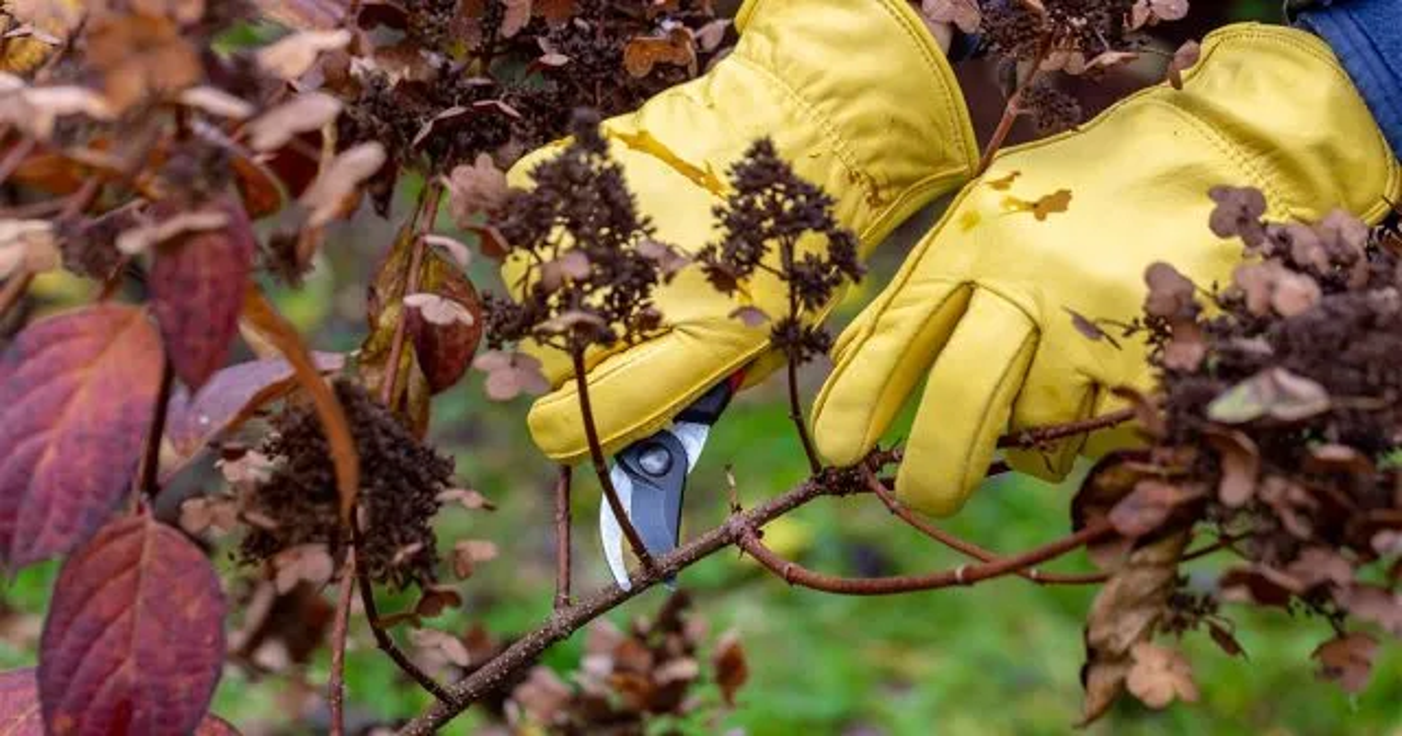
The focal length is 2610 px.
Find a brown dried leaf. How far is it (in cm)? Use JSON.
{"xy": [1127, 618], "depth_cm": 85.0}
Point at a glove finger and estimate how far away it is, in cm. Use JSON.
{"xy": [642, 386], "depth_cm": 99.9}
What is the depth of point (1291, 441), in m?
0.824
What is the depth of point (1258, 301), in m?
0.852
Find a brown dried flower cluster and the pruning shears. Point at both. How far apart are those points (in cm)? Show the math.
Brown dried flower cluster: at (1260, 452), depth ≈ 82.2 cm
Pruning shears: at (660, 478), depth ≈ 102.9 cm
Difference across the image ≈ 19.3 cm
Depth difference = 102.9 - 82.2 = 20.7 cm
Straight-line distance = sqrt(difference across the image^2 + depth difference^2) = sqrt(19.3^2 + 20.7^2) = 28.3 cm
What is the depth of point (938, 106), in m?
1.050
